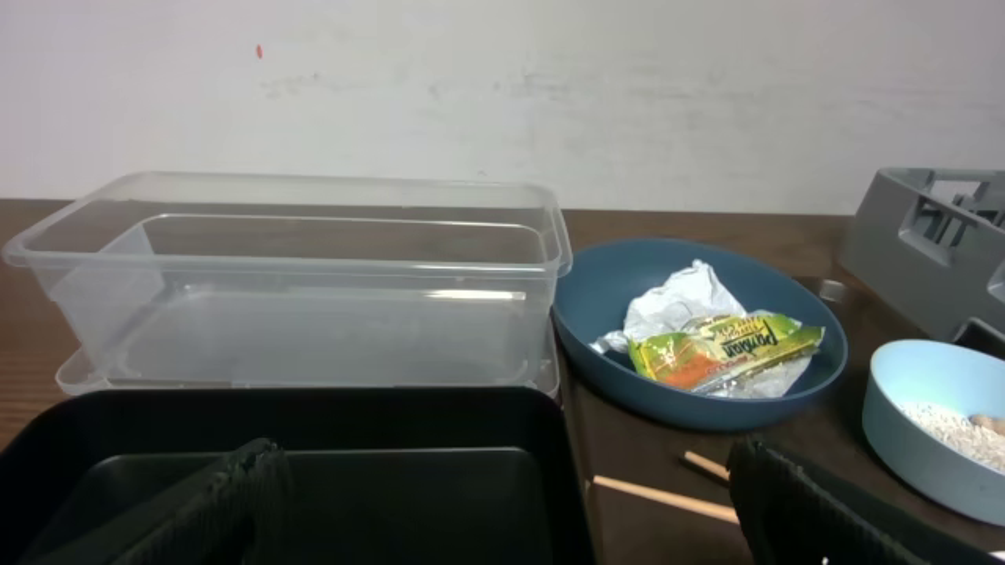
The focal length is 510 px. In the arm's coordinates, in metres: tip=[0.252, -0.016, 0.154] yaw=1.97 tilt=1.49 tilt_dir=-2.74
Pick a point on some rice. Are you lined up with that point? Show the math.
Rice: pixel (975, 441)
Where the gripper would land if lowered straight down: below the picture
Offset right in the picture ≈ 0.306 m
Offset up in the picture ≈ 0.159 m
Picture right, in the arm's axes = (cos(yaw), sin(yaw)) = (cos(1.97), sin(1.97)) = (-0.389, 0.921)
Picture up, in the arm's axes = (-sin(yaw), cos(yaw)) = (-0.921, -0.389)
Move = offset right * picture right + offset up * picture up = 0.306 * (-0.389, 0.921) + 0.159 * (-0.921, -0.389) = (-0.265, 0.220) m
New position = tip + move = (0.252, -0.016) + (-0.265, 0.220) = (-0.013, 0.204) m
Length of the move = sqrt((-0.265)^2 + 0.220^2) = 0.344 m
Lined up (within 0.02 m)? 0.344 >= 0.02, so no
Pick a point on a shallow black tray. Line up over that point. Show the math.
Shallow black tray: pixel (434, 473)
Where the gripper would land if lowered straight down: below the picture
Offset right in the picture ≈ -0.028 m
Offset up in the picture ≈ 0.128 m
Picture right, in the arm's axes = (cos(yaw), sin(yaw)) = (cos(1.97), sin(1.97)) = (-0.389, 0.921)
Picture up, in the arm's axes = (-sin(yaw), cos(yaw)) = (-0.921, -0.389)
Move = offset right * picture right + offset up * picture up = -0.028 * (-0.389, 0.921) + 0.128 * (-0.921, -0.389) = (-0.107, -0.076) m
New position = tip + move = (0.252, -0.016) + (-0.107, -0.076) = (0.145, -0.092) m
Length of the move = sqrt((-0.107)^2 + (-0.076)^2) = 0.131 m
Already lined up (within 0.02 m)? 0.131 >= 0.02, so no
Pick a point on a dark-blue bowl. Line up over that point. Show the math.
Dark-blue bowl: pixel (622, 267)
Where the gripper would land if lowered straight down: below the picture
Offset right in the picture ≈ 0.111 m
Offset up in the picture ≈ 0.324 m
Picture right, in the arm's axes = (cos(yaw), sin(yaw)) = (cos(1.97), sin(1.97)) = (-0.389, 0.921)
Picture up, in the arm's axes = (-sin(yaw), cos(yaw)) = (-0.921, -0.389)
Move = offset right * picture right + offset up * picture up = 0.111 * (-0.389, 0.921) + 0.324 * (-0.921, -0.389) = (-0.342, -0.024) m
New position = tip + move = (0.252, -0.016) + (-0.342, -0.024) = (-0.090, -0.040) m
Length of the move = sqrt((-0.342)^2 + (-0.024)^2) = 0.343 m
Already lined up (within 0.02 m)? 0.343 >= 0.02, so no
